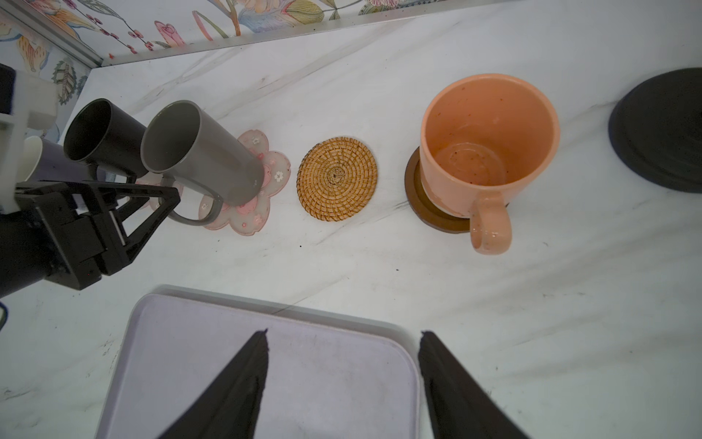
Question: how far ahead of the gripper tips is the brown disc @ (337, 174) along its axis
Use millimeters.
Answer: 236 mm

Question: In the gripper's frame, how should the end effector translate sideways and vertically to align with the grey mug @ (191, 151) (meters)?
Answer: 0.148 m left and 0.029 m up

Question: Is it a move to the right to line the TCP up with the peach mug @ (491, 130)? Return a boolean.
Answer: True

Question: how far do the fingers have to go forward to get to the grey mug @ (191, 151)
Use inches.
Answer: 6.8 in

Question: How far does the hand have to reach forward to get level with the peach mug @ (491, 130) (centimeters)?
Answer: 17.6 cm

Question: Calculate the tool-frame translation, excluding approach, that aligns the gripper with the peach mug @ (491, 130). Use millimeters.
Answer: 137 mm right and 48 mm up

